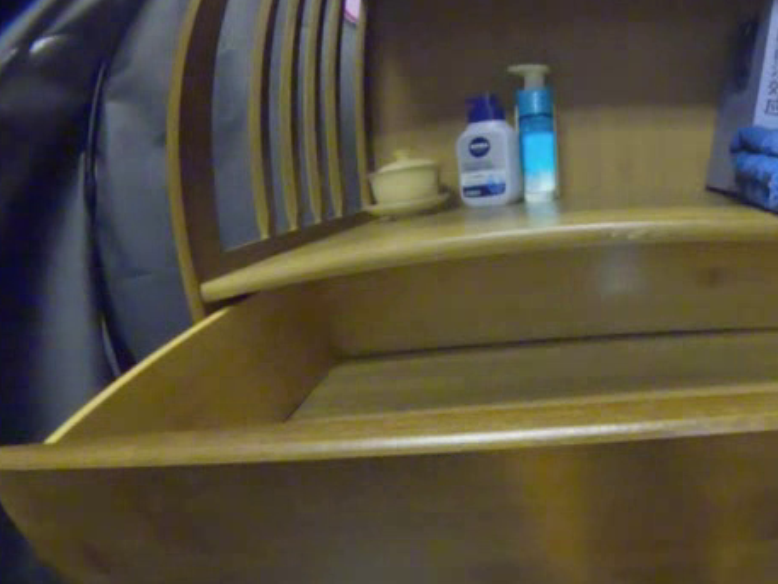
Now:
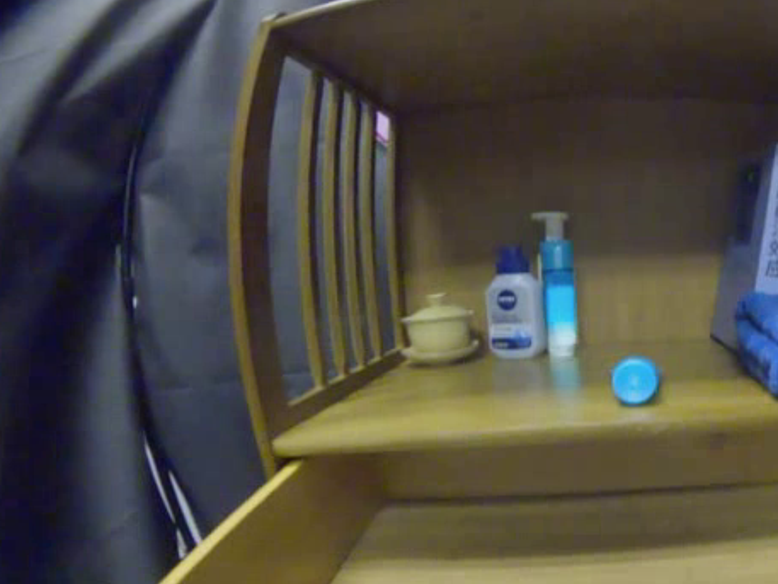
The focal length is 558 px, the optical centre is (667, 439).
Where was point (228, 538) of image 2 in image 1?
[142, 376]
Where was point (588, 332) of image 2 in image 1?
[569, 181]
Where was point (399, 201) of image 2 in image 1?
[368, 75]
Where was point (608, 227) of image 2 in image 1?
[593, 85]
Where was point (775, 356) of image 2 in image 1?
[776, 168]
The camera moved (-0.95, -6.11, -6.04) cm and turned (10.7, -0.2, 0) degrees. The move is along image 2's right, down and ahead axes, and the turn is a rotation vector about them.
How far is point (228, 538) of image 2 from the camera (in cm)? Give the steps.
Match in image 1: (142, 376)
Lens distortion: too large to triangulate
Estimated depth ≈ 22.5 cm
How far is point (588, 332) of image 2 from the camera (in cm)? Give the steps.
Match in image 1: (569, 181)
Lens distortion: too large to triangulate
Estimated depth ≈ 68.9 cm
